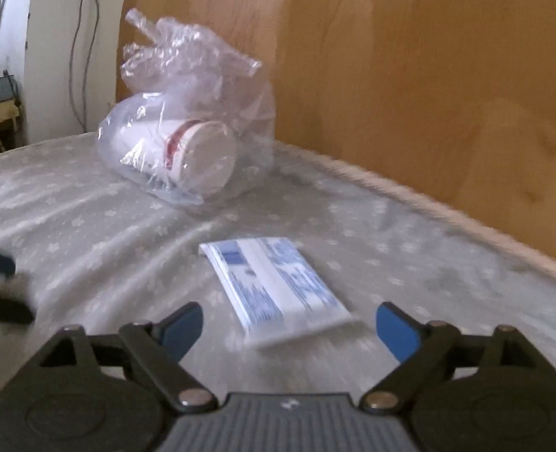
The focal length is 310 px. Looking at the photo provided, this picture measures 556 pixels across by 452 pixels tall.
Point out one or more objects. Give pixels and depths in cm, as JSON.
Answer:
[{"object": "flat white-and-blue packet", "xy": [278, 286], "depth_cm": 19.0}, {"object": "wooden headboard", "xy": [423, 88], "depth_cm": 24.2}, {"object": "bed", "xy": [84, 223], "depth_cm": 22.5}]

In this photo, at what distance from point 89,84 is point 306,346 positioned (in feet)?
2.10

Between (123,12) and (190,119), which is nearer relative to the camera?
(190,119)

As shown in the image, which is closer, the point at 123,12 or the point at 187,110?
the point at 187,110

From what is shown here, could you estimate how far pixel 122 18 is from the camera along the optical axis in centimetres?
40.0

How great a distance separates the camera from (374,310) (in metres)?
0.20

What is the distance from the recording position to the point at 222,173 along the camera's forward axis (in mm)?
263

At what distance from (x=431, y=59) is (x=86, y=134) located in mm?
466

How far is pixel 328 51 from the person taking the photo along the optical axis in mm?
270

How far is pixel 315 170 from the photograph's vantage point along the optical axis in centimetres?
32.5

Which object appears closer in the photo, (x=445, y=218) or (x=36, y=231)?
(x=36, y=231)

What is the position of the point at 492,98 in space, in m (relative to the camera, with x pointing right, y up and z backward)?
(0.185, 0.113, -0.210)

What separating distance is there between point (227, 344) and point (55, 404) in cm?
11.9

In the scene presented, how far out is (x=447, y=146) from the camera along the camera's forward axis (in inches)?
9.96

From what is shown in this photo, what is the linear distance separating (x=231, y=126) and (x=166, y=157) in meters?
0.07

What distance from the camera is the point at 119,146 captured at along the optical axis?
305mm

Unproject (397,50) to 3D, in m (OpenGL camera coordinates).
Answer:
(0.106, 0.158, -0.237)

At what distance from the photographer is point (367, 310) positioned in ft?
0.65
